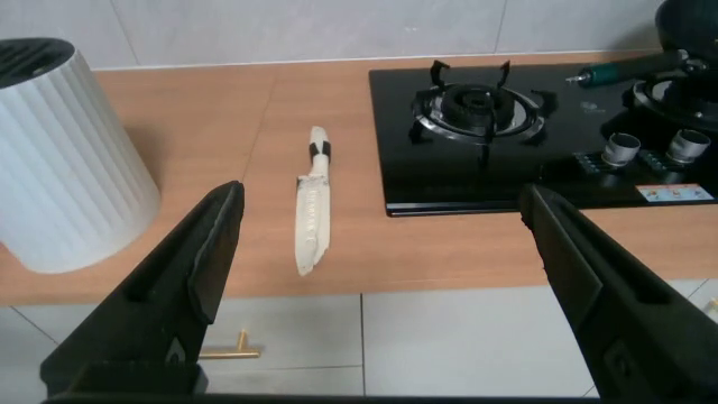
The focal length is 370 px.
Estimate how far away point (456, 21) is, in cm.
68.5
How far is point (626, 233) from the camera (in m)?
0.383
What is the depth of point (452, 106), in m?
0.526
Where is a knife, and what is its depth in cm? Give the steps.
Location: (311, 205)
Edges: (296, 201), (330, 201)
Span in pixels = 330 - 296 = 34 px
Actual span ≈ 3.7 cm
Depth = focal length * actual span / span in pixels = 370 * 3.7 / 34 = 40.3 cm
